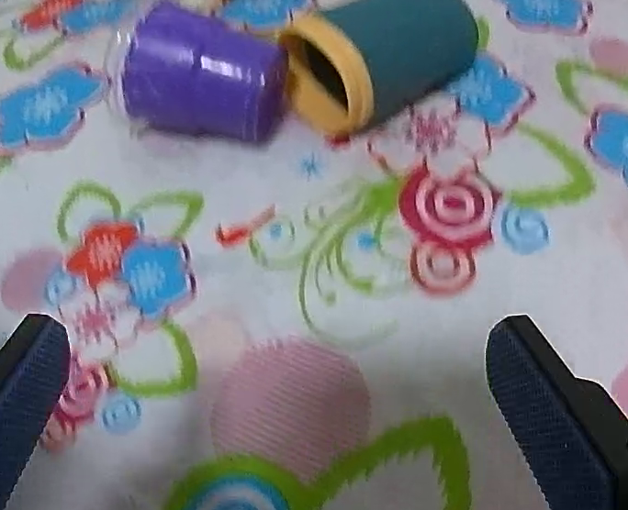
Input: How much more remote from the camera is point <534, 95> than point <209, 66>, in mm?
Output: 55
Input: How far is point <534, 95> away from point <357, 114>, in mm?
Output: 122
Input: How far away from the viewer does point <420, 177> sit, in mm?
Output: 275
Input: Estimate the real-world distance between point <491, 163> and point <566, 166>. (Unit: mm)
Output: 42
